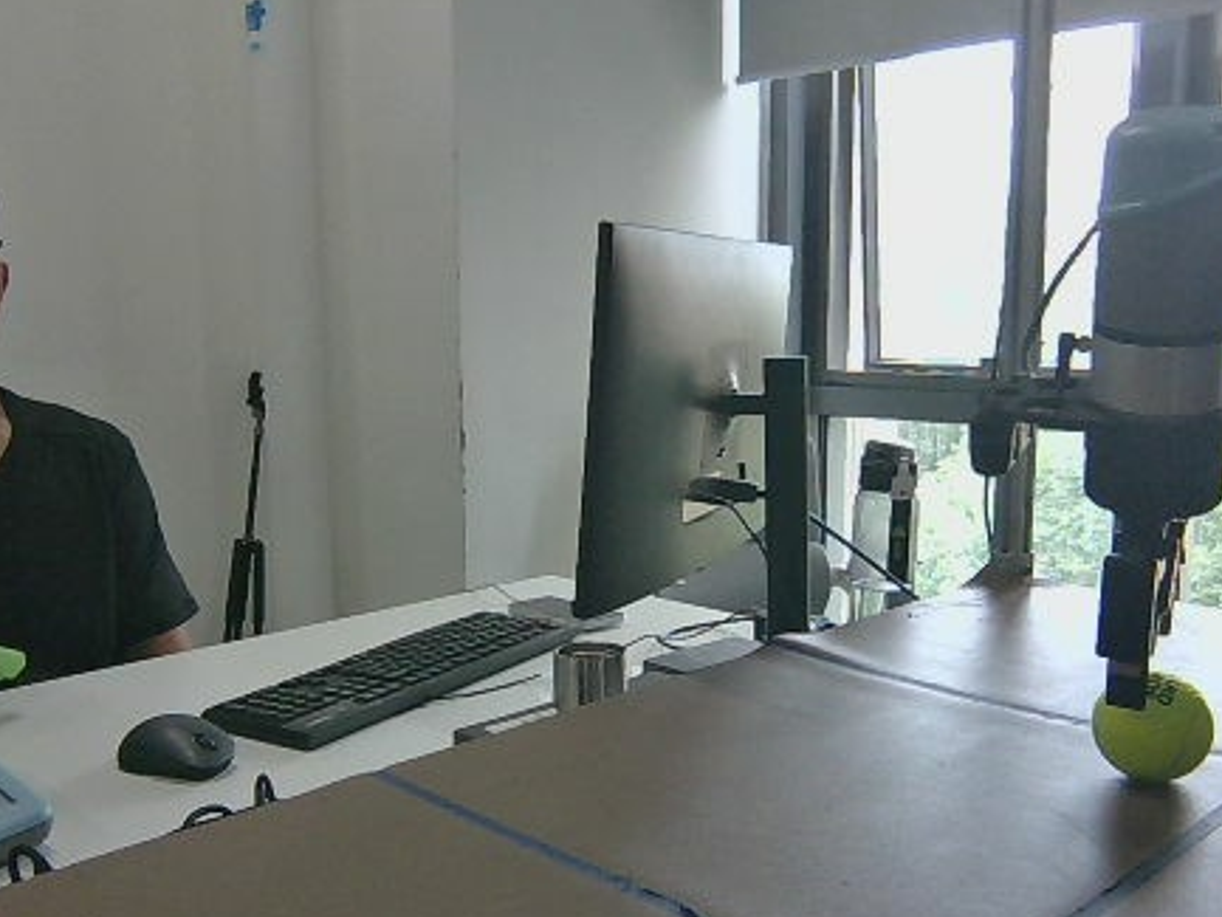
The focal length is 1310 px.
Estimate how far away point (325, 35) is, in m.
2.532
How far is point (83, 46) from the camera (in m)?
2.537
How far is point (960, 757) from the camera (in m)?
0.834
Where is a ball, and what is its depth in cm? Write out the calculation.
Pixel: (1161, 740)
Endpoints: (1104, 754), (1206, 706)
Apparent size = sqrt((1206 - 1104)^2 + (754 - 706)^2) = 113 px
True size: about 6.4 cm
Distance = focal length * true size / apparent size = 1310 * 6.4 / 113 = 74.2 cm
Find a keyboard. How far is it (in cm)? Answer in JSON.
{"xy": [328, 703], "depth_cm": 123.8}
